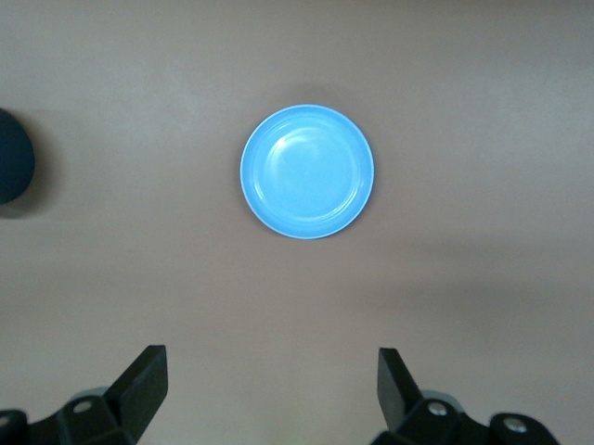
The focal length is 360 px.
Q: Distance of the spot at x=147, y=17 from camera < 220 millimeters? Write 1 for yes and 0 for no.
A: 0
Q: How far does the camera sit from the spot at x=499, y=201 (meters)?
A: approximately 0.554 meters
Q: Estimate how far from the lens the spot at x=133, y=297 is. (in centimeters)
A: approximately 61.3 centimeters
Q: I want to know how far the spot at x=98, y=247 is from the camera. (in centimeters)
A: approximately 60.0 centimeters
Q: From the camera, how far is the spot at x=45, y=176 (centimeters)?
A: approximately 58.4 centimeters
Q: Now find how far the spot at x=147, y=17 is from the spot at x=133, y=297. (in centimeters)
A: approximately 44.7 centimeters
